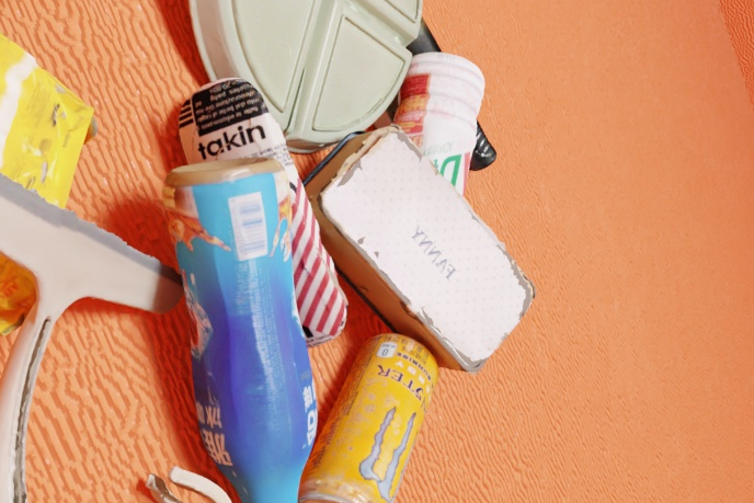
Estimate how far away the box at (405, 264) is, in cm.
68.2
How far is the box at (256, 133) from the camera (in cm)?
60.1
